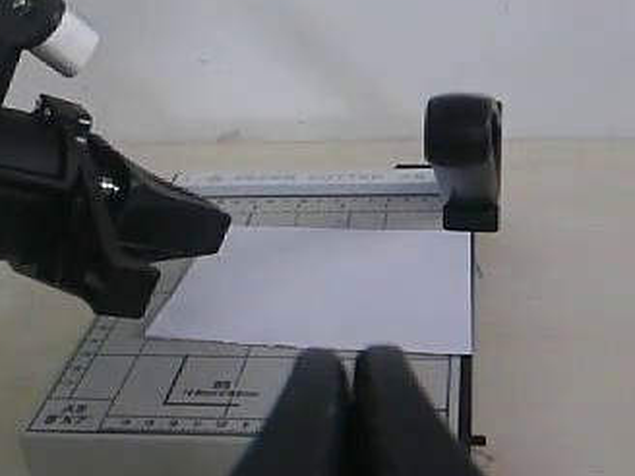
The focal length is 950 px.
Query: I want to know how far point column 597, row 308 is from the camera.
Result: roughly 49.3 centimetres
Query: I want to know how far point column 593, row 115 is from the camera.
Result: roughly 66.5 centimetres
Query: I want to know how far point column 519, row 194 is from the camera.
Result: roughly 60.8 centimetres
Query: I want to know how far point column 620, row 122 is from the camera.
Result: roughly 66.4 centimetres
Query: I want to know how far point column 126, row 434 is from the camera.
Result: roughly 39.2 centimetres
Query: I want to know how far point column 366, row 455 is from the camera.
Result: roughly 9.5 centimetres
